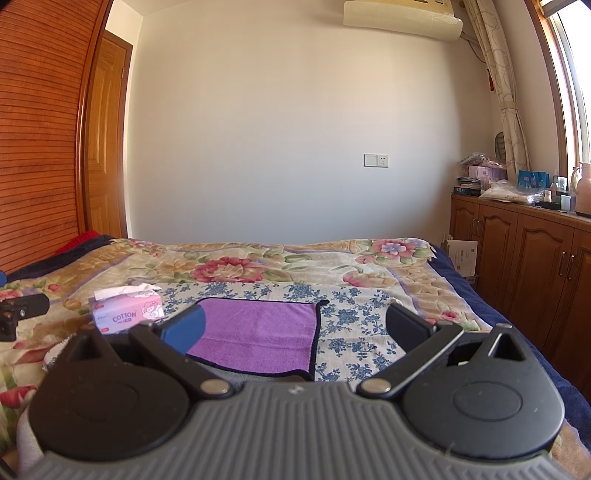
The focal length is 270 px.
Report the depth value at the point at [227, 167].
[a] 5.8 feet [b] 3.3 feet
[a]
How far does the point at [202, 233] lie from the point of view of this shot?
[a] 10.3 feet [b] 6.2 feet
[b]
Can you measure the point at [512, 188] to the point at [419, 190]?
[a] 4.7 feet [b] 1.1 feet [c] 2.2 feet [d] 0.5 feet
[c]
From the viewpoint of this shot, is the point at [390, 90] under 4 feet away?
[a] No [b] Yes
[a]
